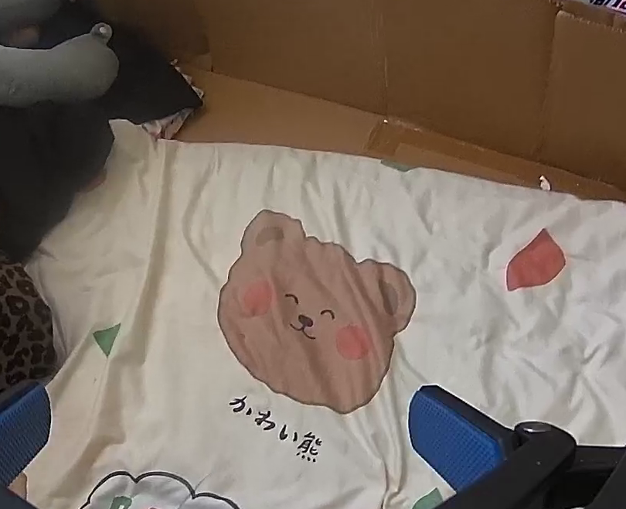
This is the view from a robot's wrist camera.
(1) Need depth of the surface at (x=397, y=119) from the camera. Measure in m. Answer in JSON.
Solution: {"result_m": 0.756}
(2) How far into the scene is the surface at (x=294, y=134), counting from the camera in m? Answer in JSON.
Solution: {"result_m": 0.771}
(3) What depth does the camera see the surface at (x=204, y=247) at in m? Answer in JSON.
Solution: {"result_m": 0.652}
(4) Depth order question: does the surface at (x=239, y=223) come after the surface at (x=612, y=283) going away from the camera? Answer in JSON.
Solution: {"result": true}
